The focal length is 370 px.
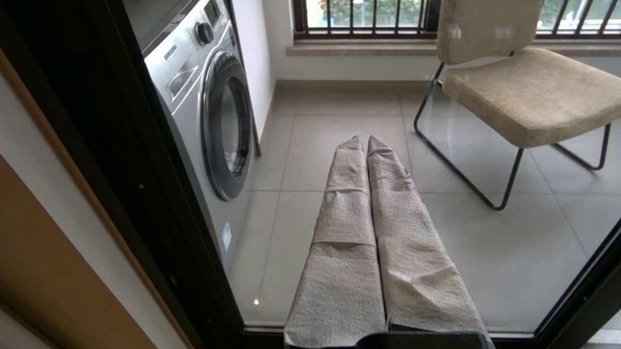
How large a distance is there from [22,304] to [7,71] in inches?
17.09

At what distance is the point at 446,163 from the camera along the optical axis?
160.7cm

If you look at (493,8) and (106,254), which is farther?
(493,8)

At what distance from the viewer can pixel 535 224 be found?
1.34 meters

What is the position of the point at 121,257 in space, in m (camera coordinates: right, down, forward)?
(-0.336, 0.149, 0.692)

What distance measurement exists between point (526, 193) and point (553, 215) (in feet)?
0.43

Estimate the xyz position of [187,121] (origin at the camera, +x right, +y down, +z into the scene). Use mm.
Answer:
(-285, -124, 896)

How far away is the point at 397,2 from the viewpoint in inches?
71.26

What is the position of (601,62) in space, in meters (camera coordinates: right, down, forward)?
(1.488, -0.574, 1.805)

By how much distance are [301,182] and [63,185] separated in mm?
1052

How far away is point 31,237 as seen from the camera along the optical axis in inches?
21.54

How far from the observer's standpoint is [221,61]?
105.7cm

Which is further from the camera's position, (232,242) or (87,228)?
(232,242)

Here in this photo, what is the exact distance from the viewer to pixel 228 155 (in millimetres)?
1198

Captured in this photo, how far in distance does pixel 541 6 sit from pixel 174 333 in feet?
5.78

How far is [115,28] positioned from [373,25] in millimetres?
1625

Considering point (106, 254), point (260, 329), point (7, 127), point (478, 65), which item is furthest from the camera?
point (478, 65)

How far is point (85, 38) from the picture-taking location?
48.8 centimetres

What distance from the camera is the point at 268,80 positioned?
183.8 centimetres

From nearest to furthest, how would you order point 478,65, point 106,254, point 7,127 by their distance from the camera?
point 7,127 < point 106,254 < point 478,65

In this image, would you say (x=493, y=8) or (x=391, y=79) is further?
(x=391, y=79)

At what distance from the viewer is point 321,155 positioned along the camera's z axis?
1663 millimetres

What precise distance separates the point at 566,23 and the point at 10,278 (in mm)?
2285
